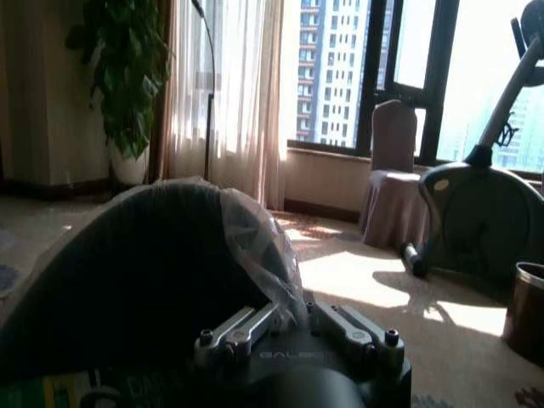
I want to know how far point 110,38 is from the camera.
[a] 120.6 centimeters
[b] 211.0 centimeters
[b]
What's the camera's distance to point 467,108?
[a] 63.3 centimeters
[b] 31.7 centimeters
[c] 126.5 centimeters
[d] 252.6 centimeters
[d]
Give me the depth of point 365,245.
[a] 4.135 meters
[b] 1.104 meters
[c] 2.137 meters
[c]
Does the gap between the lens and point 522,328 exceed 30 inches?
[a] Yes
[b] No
[a]
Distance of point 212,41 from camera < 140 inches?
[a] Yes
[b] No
[a]
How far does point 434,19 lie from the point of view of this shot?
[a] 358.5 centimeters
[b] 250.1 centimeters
[b]
